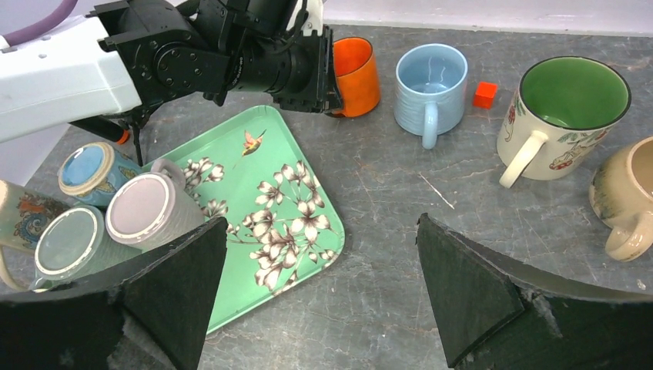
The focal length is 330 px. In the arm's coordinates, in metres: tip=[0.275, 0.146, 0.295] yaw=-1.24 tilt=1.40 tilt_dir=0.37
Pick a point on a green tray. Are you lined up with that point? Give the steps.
Green tray: pixel (286, 230)
Going straight down, the gripper lands at: (376, 315)
Error right in the picture ≈ -0.115 m
Error up in the picture ≈ 0.114 m
Picture right, in the arm's axes = (cos(yaw), sin(yaw)) = (cos(-1.24), sin(-1.24)) = (0.325, -0.946)
Picture up, in the arm's axes = (-sin(yaw), cos(yaw)) = (0.946, 0.325)
Move = error right × picture right + error up × picture up = -0.115 × (0.325, -0.946) + 0.114 × (0.946, 0.325) = (0.070, 0.146) m
New position = tip + move = (0.275, 0.146) + (0.070, 0.146) = (0.345, 0.292) m
Distance to move = √(0.070² + 0.146²) = 0.162 m
Lined up (within 0.02 m)? 0.162 ≥ 0.02, so no
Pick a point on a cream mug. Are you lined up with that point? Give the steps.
Cream mug: pixel (622, 181)
Going straight down, the gripper lands at: (376, 315)
Error right in the picture ≈ 0.254 m
Error up in the picture ≈ 0.103 m
Picture right, in the arm's axes = (cos(yaw), sin(yaw)) = (cos(-1.24), sin(-1.24)) = (0.325, -0.946)
Picture up, in the arm's axes = (-sin(yaw), cos(yaw)) = (0.946, 0.325)
Move = error right × picture right + error up × picture up = 0.254 × (0.325, -0.946) + 0.103 × (0.946, 0.325) = (0.180, -0.207) m
New position = tip + move = (0.275, 0.146) + (0.180, -0.207) = (0.455, -0.061) m
Distance to move = √(0.180² + (-0.207)²) = 0.274 m
Lined up (within 0.02 m)? 0.274 ≥ 0.02, so no
